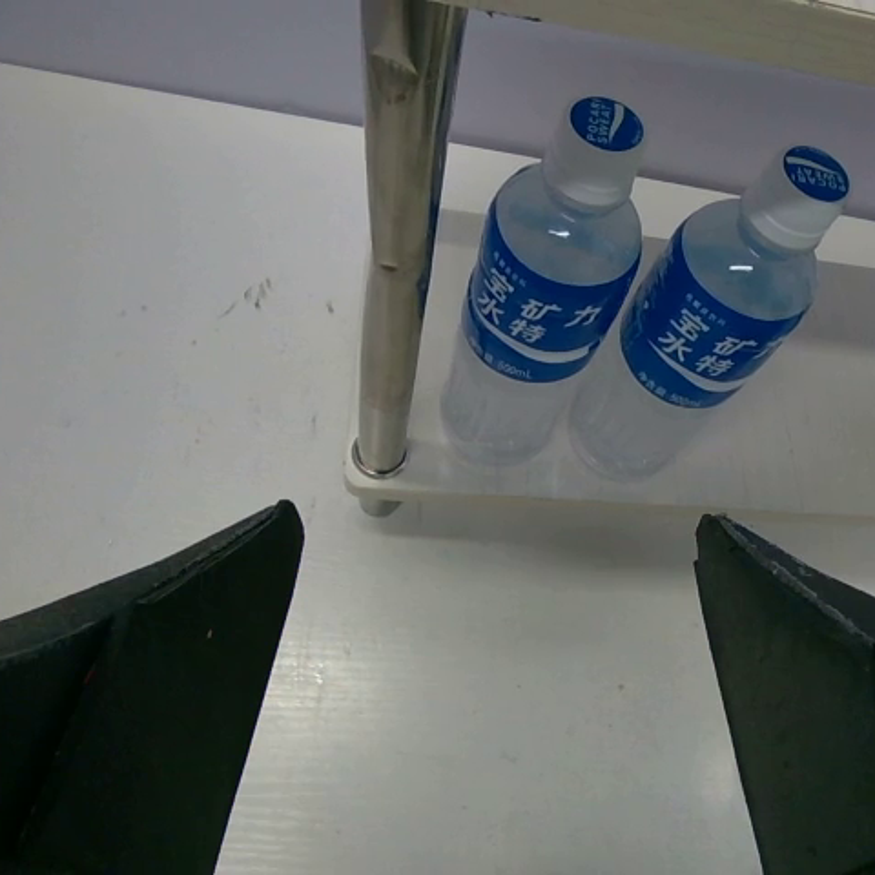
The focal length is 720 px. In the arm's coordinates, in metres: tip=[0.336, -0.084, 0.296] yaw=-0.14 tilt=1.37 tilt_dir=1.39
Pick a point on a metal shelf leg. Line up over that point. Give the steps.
Metal shelf leg: pixel (411, 37)
Spot straight below the gripper: (401, 705)
Error right in the image ≈ -0.029 m
Error up in the image ≈ 0.099 m
Image right, in the arm's axes = (cos(yaw), sin(yaw)) = (cos(-0.14), sin(-0.14)) = (0.990, -0.140)
Image up, in the arm's axes = (-sin(yaw), cos(yaw)) = (0.140, 0.990)
Move = error right · image right + error up · image up = -0.029 · (0.990, -0.140) + 0.099 · (0.140, 0.990) = (-0.015, 0.102) m
Goal = tip + move = (0.336, -0.084) + (-0.015, 0.102) = (0.321, 0.018) m
Length of the move = √((-0.015)² + 0.102²) = 0.103 m
Already lined up (within 0.02 m)? 0.103 ≥ 0.02, so no
